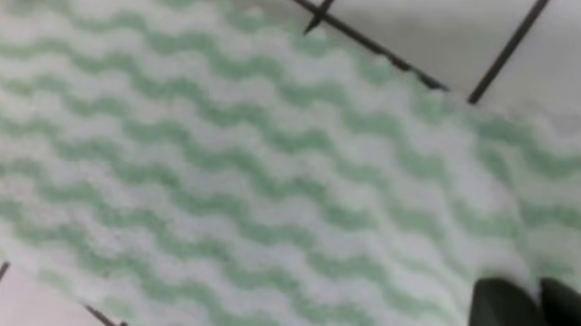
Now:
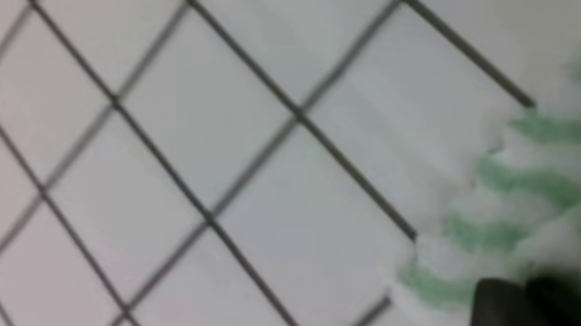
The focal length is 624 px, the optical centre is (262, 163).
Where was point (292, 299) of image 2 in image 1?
out of view
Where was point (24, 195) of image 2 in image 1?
out of view
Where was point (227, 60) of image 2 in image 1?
out of view
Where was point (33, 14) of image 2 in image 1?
out of view
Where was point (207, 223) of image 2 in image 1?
out of view
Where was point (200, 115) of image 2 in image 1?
out of view
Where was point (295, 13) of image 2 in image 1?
out of view
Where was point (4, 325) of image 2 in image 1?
out of view
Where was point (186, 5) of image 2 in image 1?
out of view
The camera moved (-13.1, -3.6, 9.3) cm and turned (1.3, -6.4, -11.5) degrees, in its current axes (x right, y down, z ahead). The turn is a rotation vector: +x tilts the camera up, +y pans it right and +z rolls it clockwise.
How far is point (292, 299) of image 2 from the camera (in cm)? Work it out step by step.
In image 1: out of view, so can't triangulate
Estimated depth ≈ 16.4 cm
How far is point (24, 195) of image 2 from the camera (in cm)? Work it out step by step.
In image 1: out of view, so can't triangulate
Estimated depth ≈ 20.4 cm
